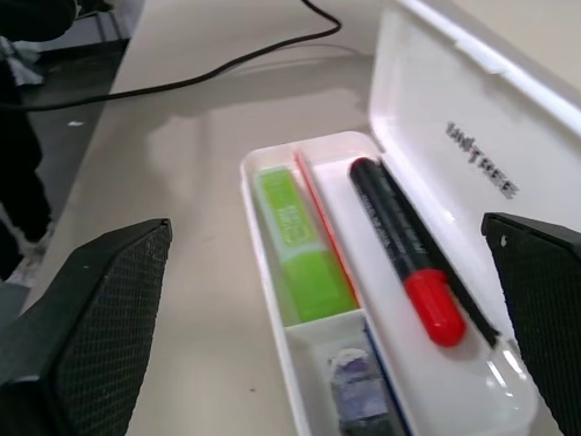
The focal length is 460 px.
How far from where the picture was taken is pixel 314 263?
0.735 ft

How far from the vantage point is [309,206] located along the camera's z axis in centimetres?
26.3

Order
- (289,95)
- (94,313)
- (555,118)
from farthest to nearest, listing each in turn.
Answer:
(289,95) > (555,118) > (94,313)

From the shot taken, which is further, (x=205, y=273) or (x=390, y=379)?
(x=205, y=273)

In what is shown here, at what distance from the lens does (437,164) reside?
0.748ft

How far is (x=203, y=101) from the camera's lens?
38.1cm

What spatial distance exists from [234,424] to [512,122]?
16.2 cm

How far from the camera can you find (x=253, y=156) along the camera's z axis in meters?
0.28

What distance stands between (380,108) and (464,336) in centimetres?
14.4

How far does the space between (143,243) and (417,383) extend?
0.490 feet

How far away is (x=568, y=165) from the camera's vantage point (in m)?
0.15

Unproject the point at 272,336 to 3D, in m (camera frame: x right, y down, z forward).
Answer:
(-0.009, 0.056, 0.221)

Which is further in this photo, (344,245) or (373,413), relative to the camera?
(344,245)

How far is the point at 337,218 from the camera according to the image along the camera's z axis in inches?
10.60

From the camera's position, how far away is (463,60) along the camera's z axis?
0.622 feet

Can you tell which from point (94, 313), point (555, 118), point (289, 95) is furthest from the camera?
point (289, 95)

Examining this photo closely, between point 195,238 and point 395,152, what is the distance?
0.417 feet

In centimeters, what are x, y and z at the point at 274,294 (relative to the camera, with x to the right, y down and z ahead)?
(-0.8, 3.7, 22.3)

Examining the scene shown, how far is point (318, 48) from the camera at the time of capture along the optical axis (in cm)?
42.5

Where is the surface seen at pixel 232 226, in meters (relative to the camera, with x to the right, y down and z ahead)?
(-0.035, 0.005, 0.278)

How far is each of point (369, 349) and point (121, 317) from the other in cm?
14.0

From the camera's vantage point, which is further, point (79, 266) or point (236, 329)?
point (236, 329)

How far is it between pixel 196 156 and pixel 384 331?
7.28 inches
